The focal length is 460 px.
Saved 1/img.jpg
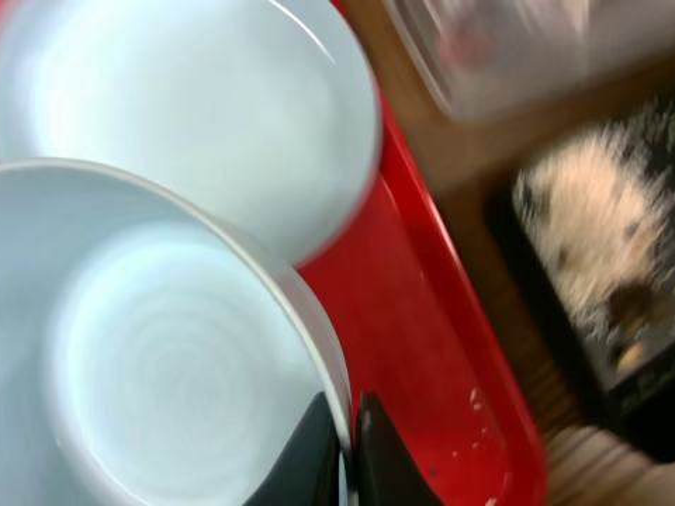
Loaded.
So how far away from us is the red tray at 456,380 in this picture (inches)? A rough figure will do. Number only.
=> 10
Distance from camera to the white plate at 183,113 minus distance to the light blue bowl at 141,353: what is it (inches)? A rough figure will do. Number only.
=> 4
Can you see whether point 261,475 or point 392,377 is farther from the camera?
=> point 392,377
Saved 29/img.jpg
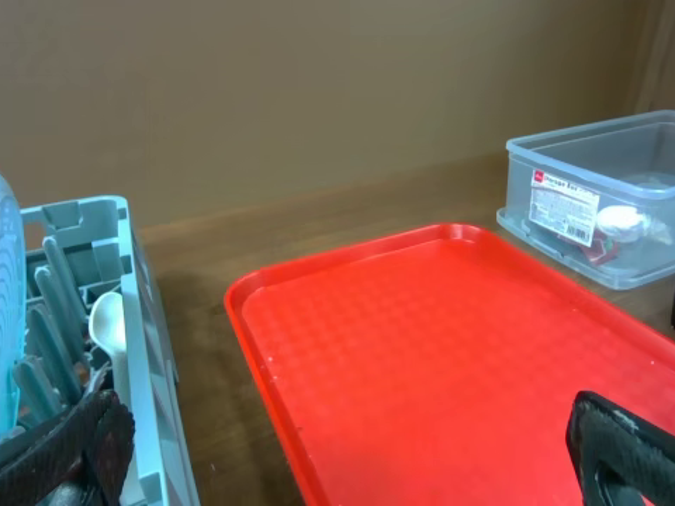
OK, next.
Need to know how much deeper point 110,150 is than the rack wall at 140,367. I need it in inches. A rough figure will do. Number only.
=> 12
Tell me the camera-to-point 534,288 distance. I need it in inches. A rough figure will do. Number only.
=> 17
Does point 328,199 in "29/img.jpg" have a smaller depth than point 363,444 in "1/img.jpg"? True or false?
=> false
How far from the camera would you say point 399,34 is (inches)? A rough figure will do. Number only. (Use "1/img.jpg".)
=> 11
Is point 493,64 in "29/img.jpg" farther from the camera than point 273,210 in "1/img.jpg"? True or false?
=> true
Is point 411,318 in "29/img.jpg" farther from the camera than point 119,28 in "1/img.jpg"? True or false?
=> true
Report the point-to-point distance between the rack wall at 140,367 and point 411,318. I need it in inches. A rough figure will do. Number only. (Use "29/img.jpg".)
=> 9
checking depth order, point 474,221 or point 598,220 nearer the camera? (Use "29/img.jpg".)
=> point 598,220
